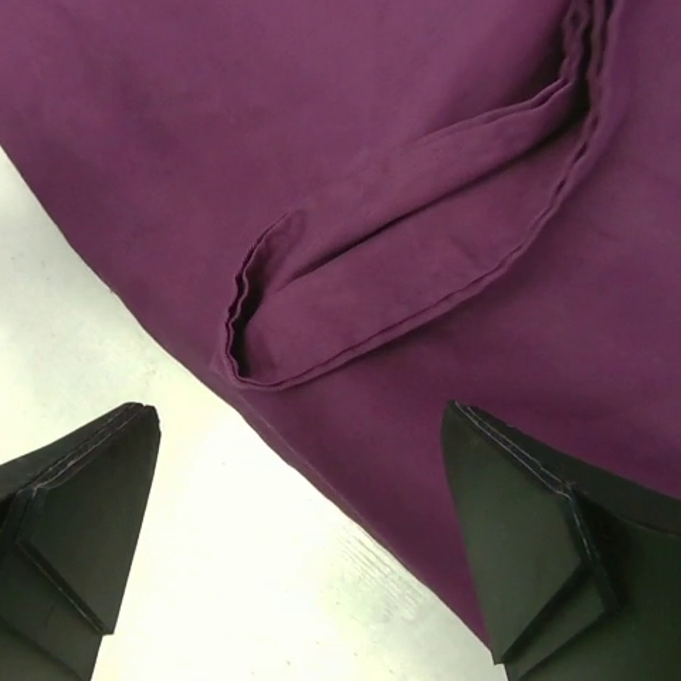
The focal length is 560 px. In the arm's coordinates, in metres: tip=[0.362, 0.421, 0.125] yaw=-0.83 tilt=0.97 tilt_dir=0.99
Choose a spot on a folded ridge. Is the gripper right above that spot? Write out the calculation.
Folded ridge: at (416, 241)
Where the gripper would land: (332, 401)
Error right in the picture ≈ 0.028 m
Error up in the picture ≈ 0.053 m
Picture right, in the arm's axes = (cos(yaw), sin(yaw)) = (cos(-0.83), sin(-0.83)) = (0.675, -0.738)
Picture up, in the arm's axes = (-sin(yaw), cos(yaw)) = (0.738, 0.675)
Move = error right × picture right + error up × picture up = 0.028 × (0.675, -0.738) + 0.053 × (0.738, 0.675) = (0.058, 0.015) m
Goal = tip + move = (0.362, 0.421) + (0.058, 0.015) = (0.420, 0.436) m
Distance to move = √(0.058² + 0.015²) = 0.060 m
Lined up (within 0.02 m)? 0.060 ≥ 0.02, so no
